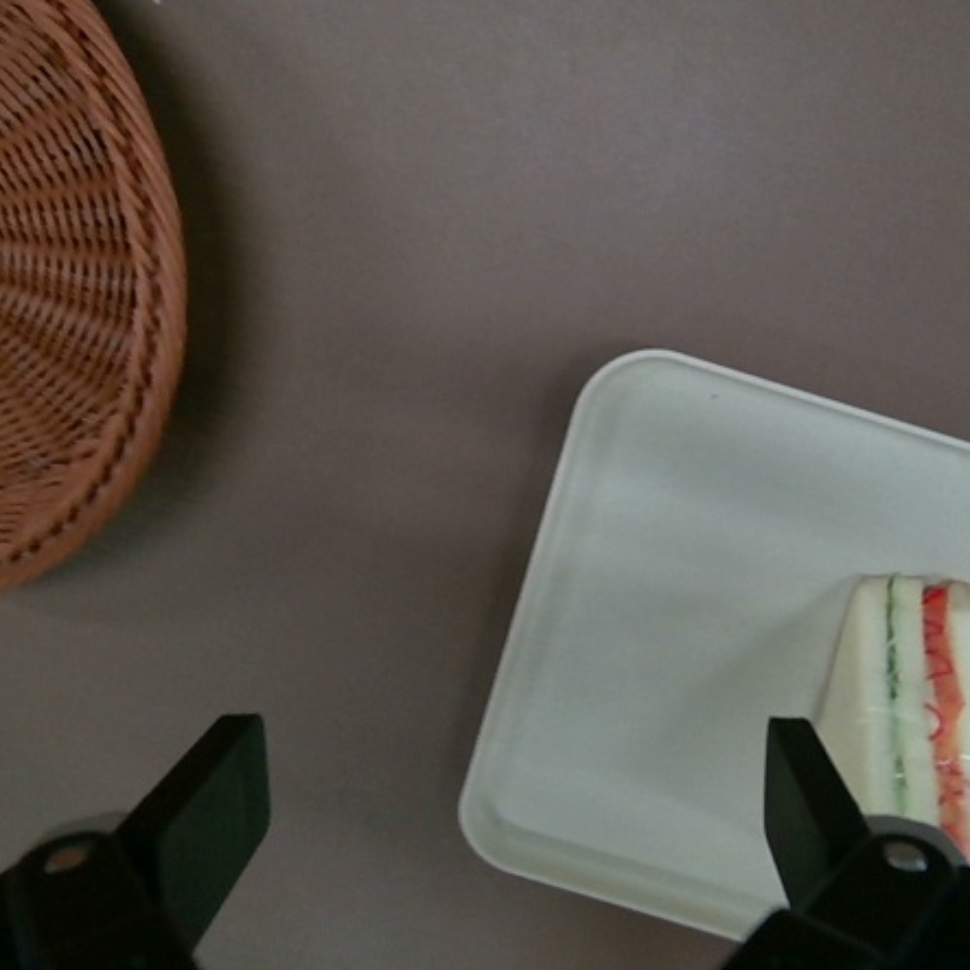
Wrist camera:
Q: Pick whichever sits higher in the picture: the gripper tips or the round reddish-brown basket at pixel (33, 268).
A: The round reddish-brown basket at pixel (33, 268).
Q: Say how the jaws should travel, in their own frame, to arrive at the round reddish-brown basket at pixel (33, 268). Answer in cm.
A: Left by 21 centimeters / up by 10 centimeters / forward by 20 centimeters.
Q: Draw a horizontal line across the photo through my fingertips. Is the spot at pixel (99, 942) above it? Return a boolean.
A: False.
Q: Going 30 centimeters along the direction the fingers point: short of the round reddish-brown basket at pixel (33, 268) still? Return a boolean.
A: False
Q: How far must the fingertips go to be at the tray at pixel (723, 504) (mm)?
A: 217 millimeters.
